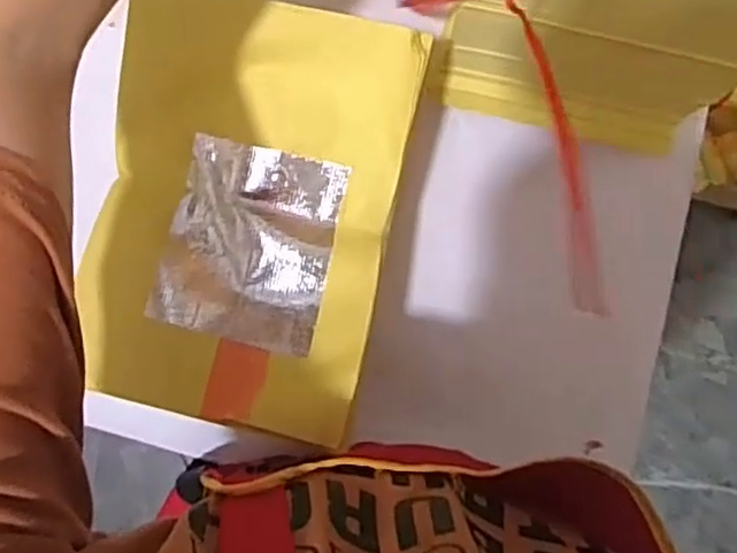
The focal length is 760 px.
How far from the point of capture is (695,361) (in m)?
1.516

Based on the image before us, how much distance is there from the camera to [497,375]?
0.576 metres

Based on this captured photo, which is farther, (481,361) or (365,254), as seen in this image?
(481,361)

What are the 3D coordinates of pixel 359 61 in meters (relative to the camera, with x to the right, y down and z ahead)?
(-0.007, -0.111, 0.381)

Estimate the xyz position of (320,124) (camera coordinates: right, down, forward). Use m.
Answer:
(-0.028, -0.082, 0.398)

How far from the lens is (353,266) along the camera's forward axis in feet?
1.348

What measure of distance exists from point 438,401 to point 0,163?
424 millimetres

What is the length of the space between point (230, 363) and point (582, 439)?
0.290m

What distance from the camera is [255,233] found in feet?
1.338

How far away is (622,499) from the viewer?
13.37 inches

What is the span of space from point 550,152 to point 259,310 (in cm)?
27.1

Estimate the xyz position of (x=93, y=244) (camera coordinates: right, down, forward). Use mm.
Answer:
(-151, -18, 394)

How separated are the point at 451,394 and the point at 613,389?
0.363ft

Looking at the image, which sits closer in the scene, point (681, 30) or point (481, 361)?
point (681, 30)

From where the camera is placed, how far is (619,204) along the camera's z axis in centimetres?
57.1

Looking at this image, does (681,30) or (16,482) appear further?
(681,30)

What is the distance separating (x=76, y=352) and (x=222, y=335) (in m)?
0.177

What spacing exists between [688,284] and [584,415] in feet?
3.380

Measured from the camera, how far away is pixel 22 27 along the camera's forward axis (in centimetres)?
20.0

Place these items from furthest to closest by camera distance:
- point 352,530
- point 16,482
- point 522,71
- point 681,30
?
point 522,71 → point 681,30 → point 352,530 → point 16,482

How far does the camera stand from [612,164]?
568 millimetres

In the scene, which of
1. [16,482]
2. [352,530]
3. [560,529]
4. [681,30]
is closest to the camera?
[16,482]

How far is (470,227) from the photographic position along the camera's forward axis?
57.5cm
